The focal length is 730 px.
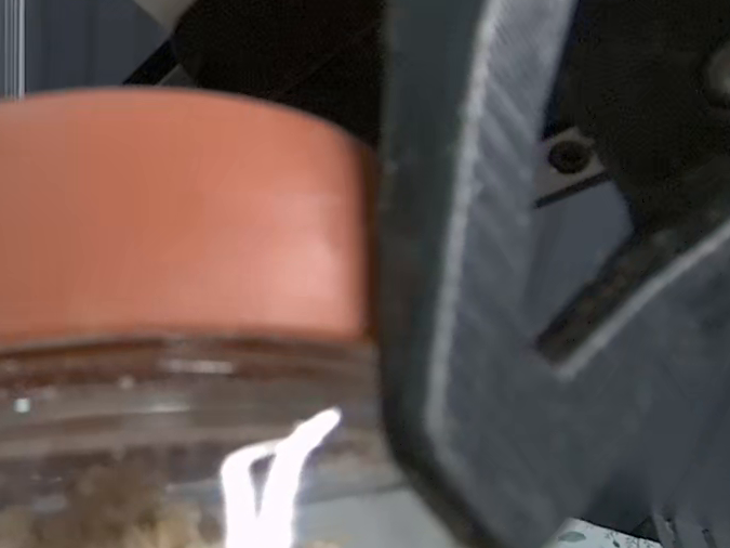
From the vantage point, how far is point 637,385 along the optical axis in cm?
7.4

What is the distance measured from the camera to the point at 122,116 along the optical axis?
0.177 ft

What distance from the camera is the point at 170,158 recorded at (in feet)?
0.176

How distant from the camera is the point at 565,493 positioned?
2.58 inches

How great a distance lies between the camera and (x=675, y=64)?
0.089 meters

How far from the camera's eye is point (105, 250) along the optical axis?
0.160 ft

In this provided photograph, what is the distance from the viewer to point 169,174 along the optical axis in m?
0.053

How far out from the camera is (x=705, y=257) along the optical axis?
82mm

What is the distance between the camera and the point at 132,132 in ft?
0.176
